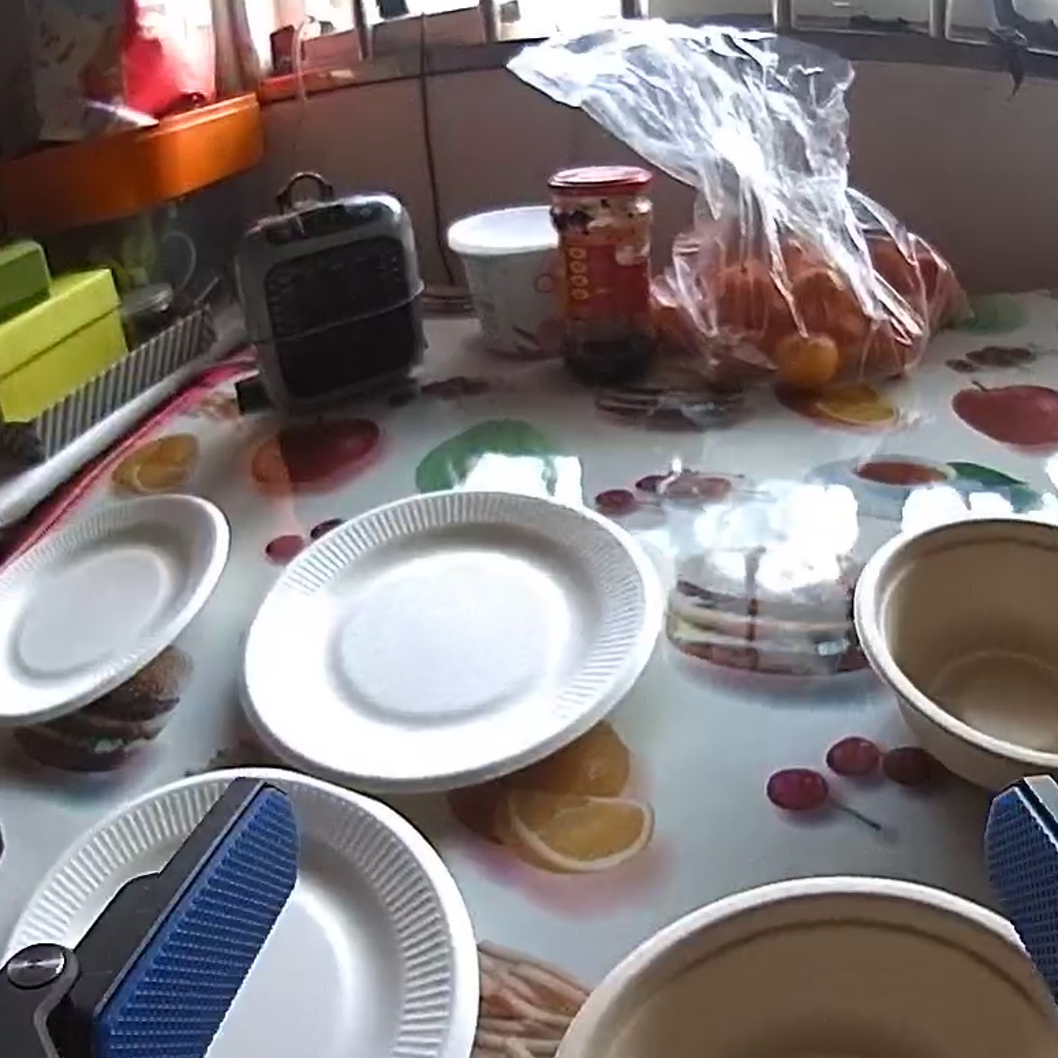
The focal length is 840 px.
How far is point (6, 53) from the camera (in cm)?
64.5
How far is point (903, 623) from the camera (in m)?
0.297
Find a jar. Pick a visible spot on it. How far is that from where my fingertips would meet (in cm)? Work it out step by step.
Where the fingertips would meet: pixel (644, 773), depth ≈ 12.9 cm
Jar: pixel (597, 204), depth ≈ 47.9 cm
Ahead = object depth - fingertip depth = 47.9 - 12.9 = 35.0 cm
Right of the fingertips ≈ -2.6 cm
Down from the fingertips ≈ -24.1 cm
Total distance = √(ahead² + right² + down²) = √(35.0² + (-2.6)² + (-24.1)²) = 42.6 cm
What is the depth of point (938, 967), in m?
0.185
